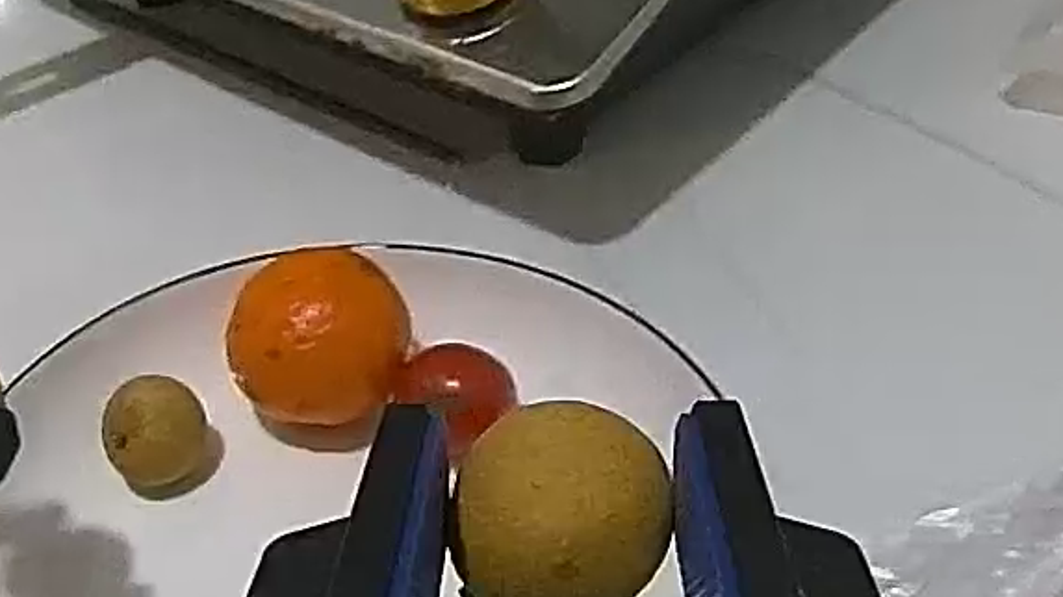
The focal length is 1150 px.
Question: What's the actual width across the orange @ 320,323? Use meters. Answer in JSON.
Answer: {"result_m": 0.043}

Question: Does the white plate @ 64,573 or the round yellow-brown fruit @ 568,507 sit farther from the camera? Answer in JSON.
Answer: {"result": "white plate"}

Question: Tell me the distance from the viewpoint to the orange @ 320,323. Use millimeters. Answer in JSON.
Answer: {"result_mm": 253}

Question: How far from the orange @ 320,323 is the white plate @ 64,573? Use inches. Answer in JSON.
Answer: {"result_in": 3.3}

